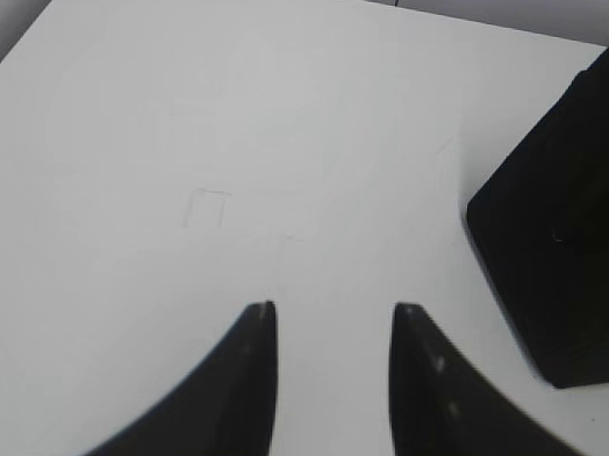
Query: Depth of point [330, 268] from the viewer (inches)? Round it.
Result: Roughly 17 inches from the viewpoint.
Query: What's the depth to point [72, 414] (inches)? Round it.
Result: It's about 13 inches away.
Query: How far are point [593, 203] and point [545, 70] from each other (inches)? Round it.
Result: Roughly 14 inches in a straight line.
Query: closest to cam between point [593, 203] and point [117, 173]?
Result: Point [593, 203].
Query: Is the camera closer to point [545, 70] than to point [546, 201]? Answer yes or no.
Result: no
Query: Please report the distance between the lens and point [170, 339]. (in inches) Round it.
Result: Its depth is about 15 inches.
